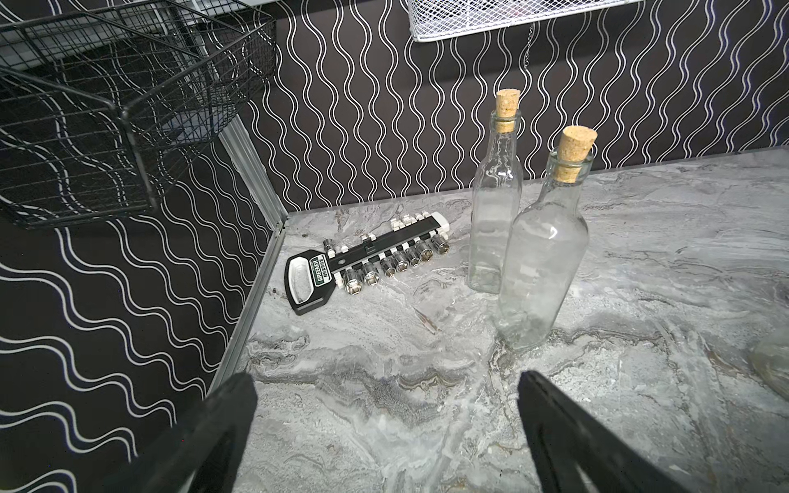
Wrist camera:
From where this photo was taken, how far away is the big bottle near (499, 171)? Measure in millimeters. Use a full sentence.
The big bottle near (499, 171) has a depth from the camera of 311 mm.
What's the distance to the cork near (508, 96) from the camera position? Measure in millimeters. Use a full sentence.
The cork near (508, 96) lies at roughly 268 mm from the camera.
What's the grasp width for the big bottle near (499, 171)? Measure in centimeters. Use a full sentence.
To grasp the big bottle near (499, 171), the gripper must open about 5.5 cm.
